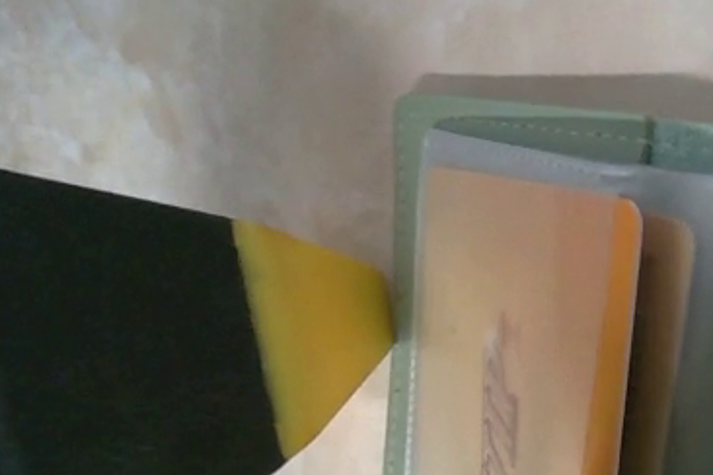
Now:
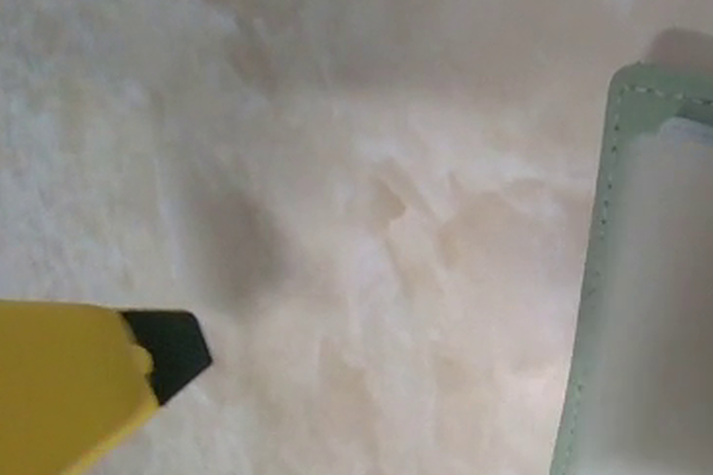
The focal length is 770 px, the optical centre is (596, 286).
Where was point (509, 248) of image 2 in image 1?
hidden
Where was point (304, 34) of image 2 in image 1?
[202, 88]
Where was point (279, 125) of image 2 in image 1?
[181, 174]
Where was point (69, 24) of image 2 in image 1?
[20, 90]
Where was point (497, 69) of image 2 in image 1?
[346, 111]
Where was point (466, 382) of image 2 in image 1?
hidden
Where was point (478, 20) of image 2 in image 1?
[332, 68]
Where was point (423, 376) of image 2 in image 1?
hidden
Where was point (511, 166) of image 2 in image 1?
[357, 200]
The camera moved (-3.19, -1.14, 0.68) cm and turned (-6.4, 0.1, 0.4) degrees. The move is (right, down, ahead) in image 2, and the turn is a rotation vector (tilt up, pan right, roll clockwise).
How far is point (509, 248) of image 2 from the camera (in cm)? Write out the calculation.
Same point in image 1: hidden, so can't triangulate
Depth by eye ≈ 14.6 cm
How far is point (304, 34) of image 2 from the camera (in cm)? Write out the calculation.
Same point in image 1: (202, 88)
Lens distortion: small
Corrected for the turn = (202, 88) rotated by (6.4, -0.1, -0.4) degrees = (184, -4)
Parallax in x = 184 - 304 = -120 px
Pixels from centre = 184 - 596 = -412 px
Depth = (focal length * move right - pixels from centre * move ahead) / parallax = (770 * (-3.19) - (-412) * 0.68) / (-120) = (-2456.3 - (-280.16)) / (-120) = -2176.14 / (-120) = 18.1 cm
